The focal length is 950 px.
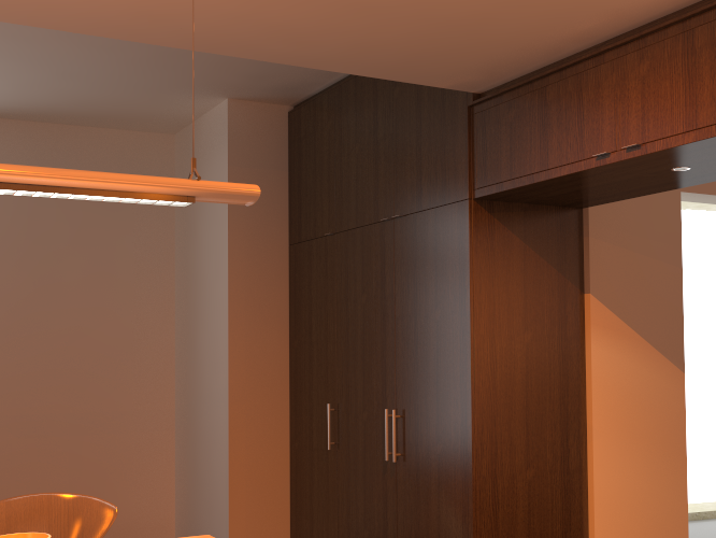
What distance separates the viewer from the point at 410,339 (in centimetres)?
455

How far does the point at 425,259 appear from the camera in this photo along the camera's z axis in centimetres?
446

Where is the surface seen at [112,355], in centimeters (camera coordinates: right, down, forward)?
(-164, 58, 636)

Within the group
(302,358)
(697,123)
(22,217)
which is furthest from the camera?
(22,217)

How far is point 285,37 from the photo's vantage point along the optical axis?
3.43 meters

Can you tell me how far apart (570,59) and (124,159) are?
12.2ft

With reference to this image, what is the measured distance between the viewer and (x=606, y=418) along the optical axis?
14.4ft

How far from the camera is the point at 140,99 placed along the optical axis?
5.77 metres

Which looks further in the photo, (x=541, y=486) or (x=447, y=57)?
(x=541, y=486)

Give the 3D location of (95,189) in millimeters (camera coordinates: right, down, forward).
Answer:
(-597, -179, 2181)

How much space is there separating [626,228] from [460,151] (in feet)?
3.06

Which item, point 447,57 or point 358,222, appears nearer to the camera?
point 447,57

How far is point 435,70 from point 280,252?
2.25 m

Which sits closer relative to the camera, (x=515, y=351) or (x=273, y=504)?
(x=515, y=351)

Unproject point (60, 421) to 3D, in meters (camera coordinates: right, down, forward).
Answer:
(-1.93, 0.99, 6.18)

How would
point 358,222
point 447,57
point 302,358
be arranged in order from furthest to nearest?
point 302,358
point 358,222
point 447,57

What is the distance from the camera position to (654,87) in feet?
10.6

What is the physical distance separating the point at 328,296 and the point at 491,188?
1576 mm

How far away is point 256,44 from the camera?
3515mm

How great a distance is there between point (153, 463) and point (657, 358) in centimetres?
349

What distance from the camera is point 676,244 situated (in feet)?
15.3

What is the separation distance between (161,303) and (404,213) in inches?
98.8

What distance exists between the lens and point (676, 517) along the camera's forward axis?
4537 mm
